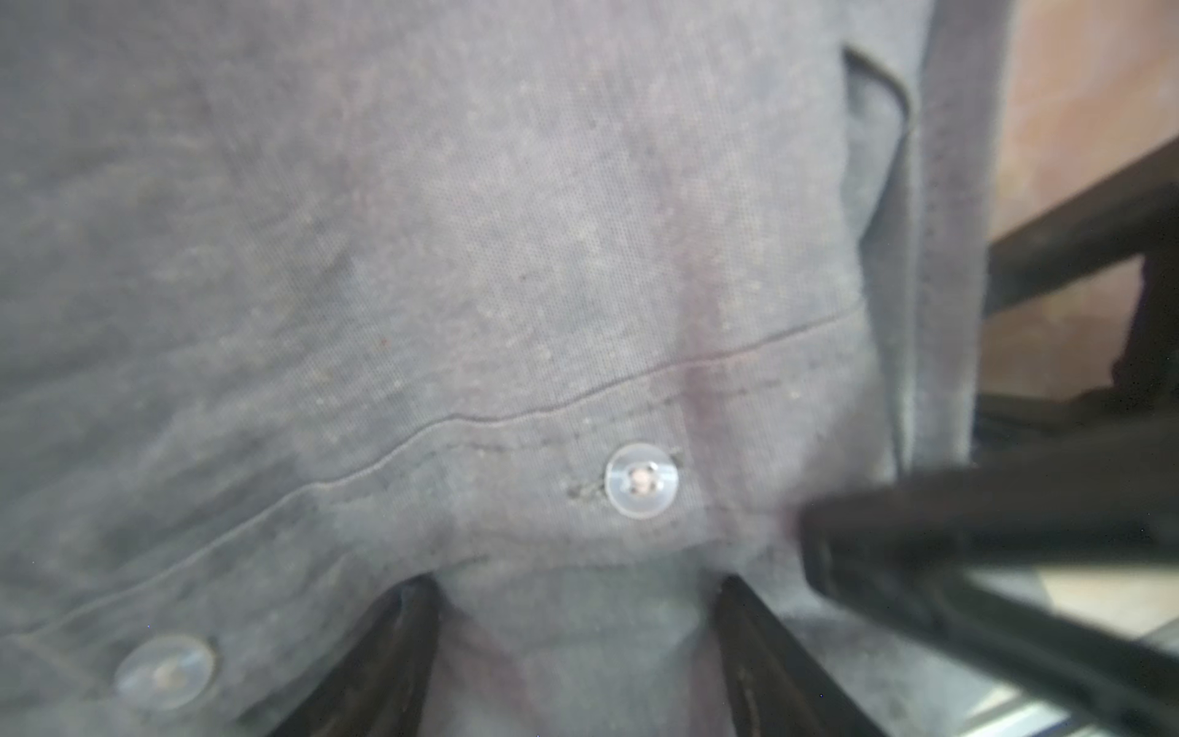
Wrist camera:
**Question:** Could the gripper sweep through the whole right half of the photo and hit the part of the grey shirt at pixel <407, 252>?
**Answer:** no

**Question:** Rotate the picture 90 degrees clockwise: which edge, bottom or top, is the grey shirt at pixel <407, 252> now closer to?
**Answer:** top

